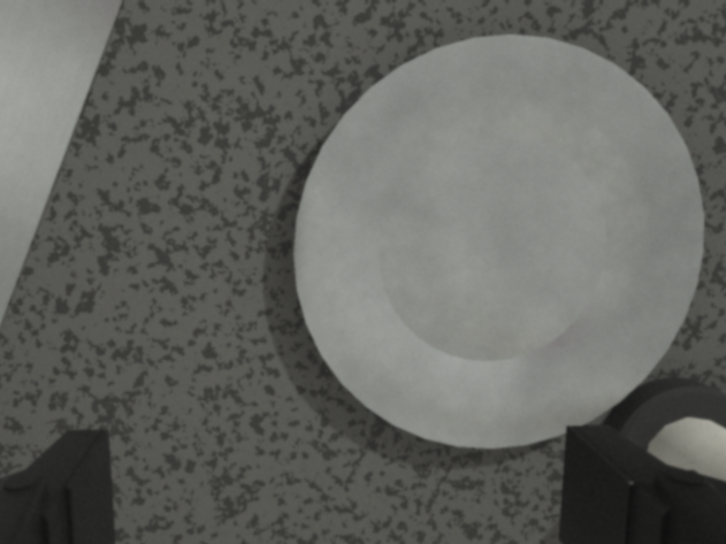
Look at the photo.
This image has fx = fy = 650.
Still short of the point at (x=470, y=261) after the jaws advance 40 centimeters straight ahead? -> no
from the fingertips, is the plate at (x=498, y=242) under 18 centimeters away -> no
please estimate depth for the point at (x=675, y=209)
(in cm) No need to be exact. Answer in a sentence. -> Relative to the camera, the point at (x=675, y=209) sits at a depth of 37 centimeters.
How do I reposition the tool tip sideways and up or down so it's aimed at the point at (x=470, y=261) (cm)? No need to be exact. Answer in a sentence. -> The in-plane displacement between the gripper axis and the point at (x=470, y=261) amounts to 10 centimeters to the right and 1 centimeter up.
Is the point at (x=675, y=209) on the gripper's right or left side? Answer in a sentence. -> Relative to the gripper, the point at (x=675, y=209) is on the right.
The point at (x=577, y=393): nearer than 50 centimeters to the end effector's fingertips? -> yes
